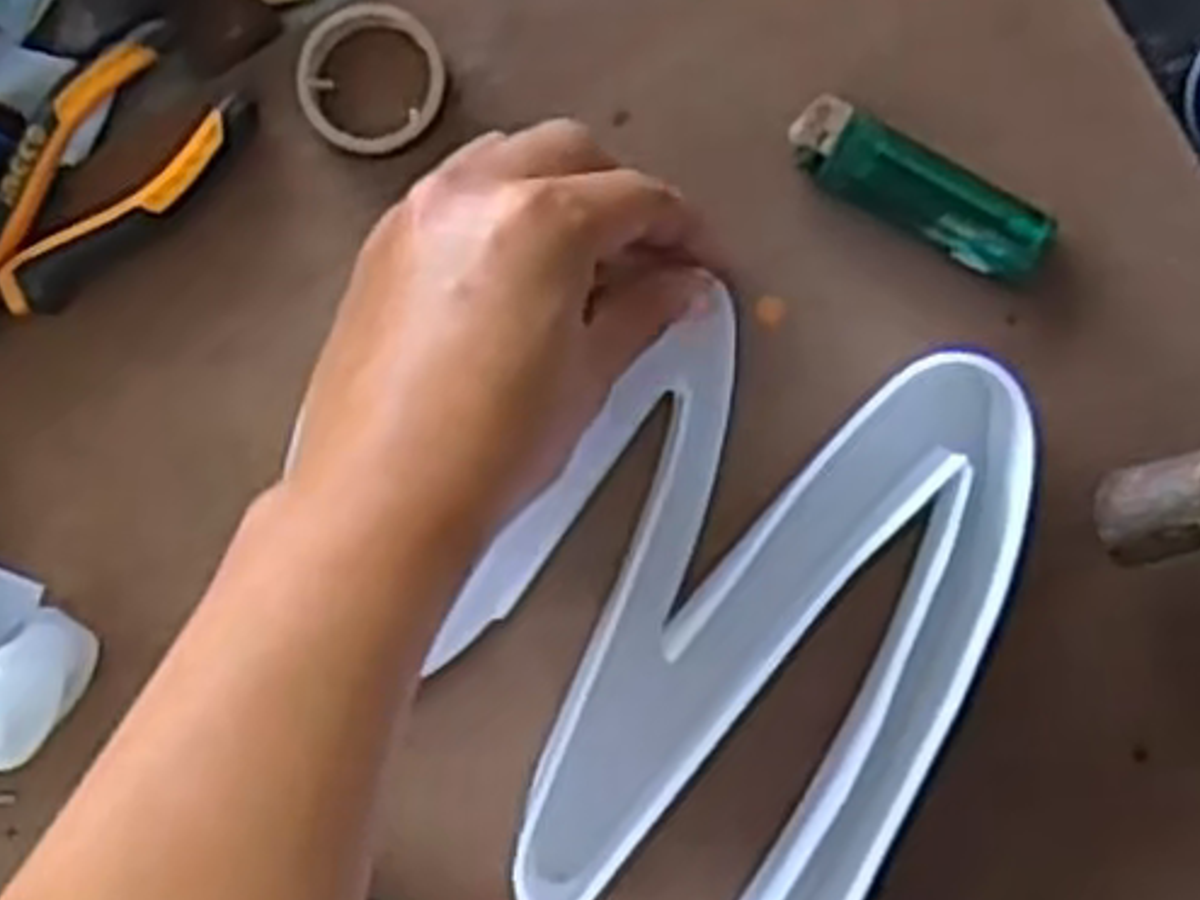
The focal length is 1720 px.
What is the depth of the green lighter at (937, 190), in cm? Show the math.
Endpoints: (794, 123), (1044, 263)
True size ≈ 8.5 cm
Size in the image = √((1044 − 794)² + (263 − 123)²) = 287 px
Distance from the camera = focal length × true size ÷ size in the image = 1720 × 8.5 ÷ 287 = 50.9 cm
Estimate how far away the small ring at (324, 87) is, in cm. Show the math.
Endpoints: (371, 0), (371, 159)
True size ≈ 4.8 cm
Size in the image = 159 − 0 = 159 px
Distance from the camera = focal length × true size ÷ size in the image = 1720 × 4.8 ÷ 159 = 51.9 cm
